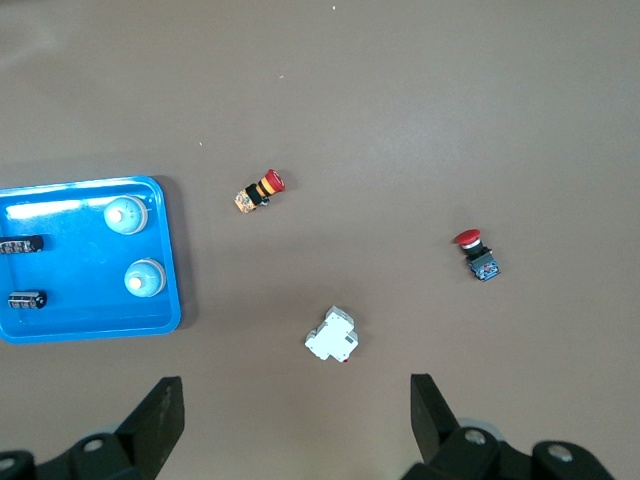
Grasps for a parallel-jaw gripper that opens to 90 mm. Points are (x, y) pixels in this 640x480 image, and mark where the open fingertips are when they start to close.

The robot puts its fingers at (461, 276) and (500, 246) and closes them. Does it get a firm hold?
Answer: Yes

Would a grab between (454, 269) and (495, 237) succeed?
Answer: Yes

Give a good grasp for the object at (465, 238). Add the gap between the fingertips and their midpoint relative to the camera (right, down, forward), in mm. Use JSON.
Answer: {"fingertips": [[459, 262], [493, 244]], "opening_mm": 58, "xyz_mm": [244, 19, 612]}

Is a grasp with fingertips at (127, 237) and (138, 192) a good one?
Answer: Yes

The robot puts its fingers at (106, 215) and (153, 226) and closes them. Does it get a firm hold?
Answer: Yes

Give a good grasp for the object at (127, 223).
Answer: [[125, 190], [135, 239]]

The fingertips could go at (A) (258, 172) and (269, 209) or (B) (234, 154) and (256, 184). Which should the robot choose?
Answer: A

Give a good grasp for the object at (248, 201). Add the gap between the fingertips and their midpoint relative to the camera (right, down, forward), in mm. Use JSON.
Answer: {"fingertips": [[251, 178], [272, 207]], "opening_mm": 58, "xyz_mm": [-97, -78, 621]}

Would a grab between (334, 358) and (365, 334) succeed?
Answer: Yes

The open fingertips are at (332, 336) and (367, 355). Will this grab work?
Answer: No

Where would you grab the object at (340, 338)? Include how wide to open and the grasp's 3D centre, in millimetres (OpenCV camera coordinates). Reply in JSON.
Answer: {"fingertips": [[316, 316], [354, 352]], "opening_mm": 89, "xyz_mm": [22, 155, 646]}

